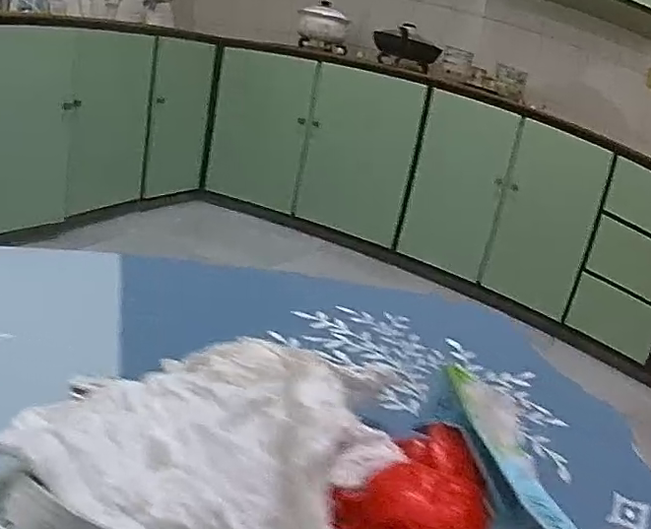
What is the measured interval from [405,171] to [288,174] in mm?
506

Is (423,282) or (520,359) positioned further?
(423,282)

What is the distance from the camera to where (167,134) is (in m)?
2.386

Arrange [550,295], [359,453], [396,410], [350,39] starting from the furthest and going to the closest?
[350,39]
[550,295]
[396,410]
[359,453]

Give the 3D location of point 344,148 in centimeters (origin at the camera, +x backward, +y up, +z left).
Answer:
(-242.2, 46.9, -9.2)

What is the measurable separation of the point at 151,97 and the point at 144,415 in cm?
223.4

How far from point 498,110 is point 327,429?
2178 millimetres

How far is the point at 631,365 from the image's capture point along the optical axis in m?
2.077

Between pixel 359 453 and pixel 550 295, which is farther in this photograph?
pixel 550 295

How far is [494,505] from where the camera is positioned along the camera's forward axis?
21.1cm

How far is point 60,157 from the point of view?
1873 mm

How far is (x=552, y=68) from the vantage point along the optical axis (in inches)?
97.78

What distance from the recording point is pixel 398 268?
7.900ft

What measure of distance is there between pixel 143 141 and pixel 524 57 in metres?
1.685

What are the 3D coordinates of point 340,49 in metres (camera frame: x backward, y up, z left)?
(-2.645, 0.978, -0.119)

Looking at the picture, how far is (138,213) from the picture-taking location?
7.655 feet

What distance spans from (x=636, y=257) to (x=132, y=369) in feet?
7.014

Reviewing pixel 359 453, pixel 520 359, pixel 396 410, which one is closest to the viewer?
pixel 359 453

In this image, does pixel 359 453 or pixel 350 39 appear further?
pixel 350 39

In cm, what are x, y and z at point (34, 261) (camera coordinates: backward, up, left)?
(-39.5, 0.9, 20.2)

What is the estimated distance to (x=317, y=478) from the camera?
0.509 feet

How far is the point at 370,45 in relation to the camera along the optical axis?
109.24 inches

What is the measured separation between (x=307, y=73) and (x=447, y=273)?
3.125 feet
